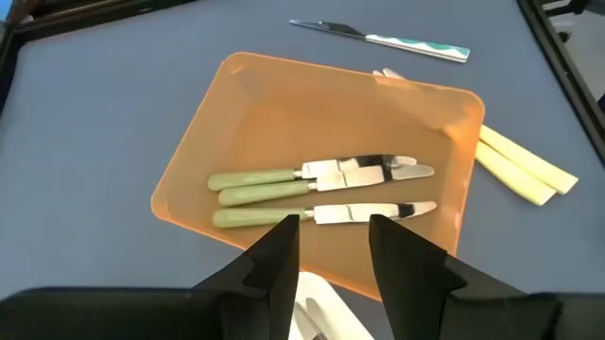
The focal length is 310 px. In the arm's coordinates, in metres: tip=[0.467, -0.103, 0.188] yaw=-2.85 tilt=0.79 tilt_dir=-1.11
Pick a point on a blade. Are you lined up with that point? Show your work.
Blade: pixel (343, 212)
Going straight down, the gripper lands at: (352, 279)
Offset right in the image ≈ -0.004 m
Offset up in the image ≈ 0.062 m
Image right, in the arm's axes = (cos(yaw), sin(yaw)) = (cos(-2.85), sin(-2.85)) = (-0.958, -0.287)
Image up, in the arm's axes = (-sin(yaw), cos(yaw)) = (0.287, -0.958)
Move = offset right · image right + offset up · image up = -0.004 · (-0.958, -0.287) + 0.062 · (0.287, -0.958) = (0.022, -0.058) m
Goal = tip + move = (0.467, -0.103) + (0.022, -0.058) = (0.489, -0.161) m
Length of the move = √(0.022² + (-0.058)²) = 0.062 m
Lined up (within 0.02 m)? 0.062 ≥ 0.02, so no
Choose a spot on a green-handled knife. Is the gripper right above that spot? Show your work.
Green-handled knife: pixel (366, 176)
Going straight down, the gripper lands at: (352, 279)
Offset right in the image ≈ 0.021 m
Offset up in the image ≈ 0.099 m
Image right, in the arm's axes = (cos(yaw), sin(yaw)) = (cos(-2.85), sin(-2.85)) = (-0.958, -0.287)
Image up, in the arm's axes = (-sin(yaw), cos(yaw)) = (0.287, -0.958)
Move = offset right · image right + offset up · image up = 0.021 · (-0.958, -0.287) + 0.099 · (0.287, -0.958) = (0.008, -0.101) m
Goal = tip + move = (0.467, -0.103) + (0.008, -0.101) = (0.475, -0.204) m
Length of the move = √(0.008² + (-0.101)²) = 0.101 m
Lined up (within 0.02 m)? 0.101 ≥ 0.02, so no
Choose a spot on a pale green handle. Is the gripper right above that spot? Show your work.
Pale green handle: pixel (242, 195)
Going straight down, the gripper lands at: (352, 279)
Offset right in the image ≈ -0.108 m
Offset up in the image ≈ 0.085 m
Image right, in the arm's axes = (cos(yaw), sin(yaw)) = (cos(-2.85), sin(-2.85)) = (-0.958, -0.287)
Image up, in the arm's axes = (-sin(yaw), cos(yaw)) = (0.287, -0.958)
Move = offset right · image right + offset up · image up = -0.108 · (-0.958, -0.287) + 0.085 · (0.287, -0.958) = (0.128, -0.050) m
Goal = tip + move = (0.467, -0.103) + (0.128, -0.050) = (0.595, -0.153) m
Length of the move = √(0.128² + (-0.050)²) = 0.137 m
Lined up (within 0.02 m)? 0.137 ≥ 0.02, so no
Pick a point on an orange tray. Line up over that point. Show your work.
Orange tray: pixel (290, 112)
Going straight down, the gripper lands at: (352, 279)
Offset right in the image ≈ -0.059 m
Offset up in the image ≈ 0.186 m
Image right, in the arm's axes = (cos(yaw), sin(yaw)) = (cos(-2.85), sin(-2.85)) = (-0.958, -0.287)
Image up, in the arm's axes = (-sin(yaw), cos(yaw)) = (0.287, -0.958)
Move = offset right · image right + offset up · image up = -0.059 · (-0.958, -0.287) + 0.186 · (0.287, -0.958) = (0.110, -0.161) m
Goal = tip + move = (0.467, -0.103) + (0.110, -0.161) = (0.577, -0.264) m
Length of the move = √(0.110² + (-0.161)²) = 0.195 m
Already lined up (within 0.02 m)? 0.195 ≥ 0.02, so no
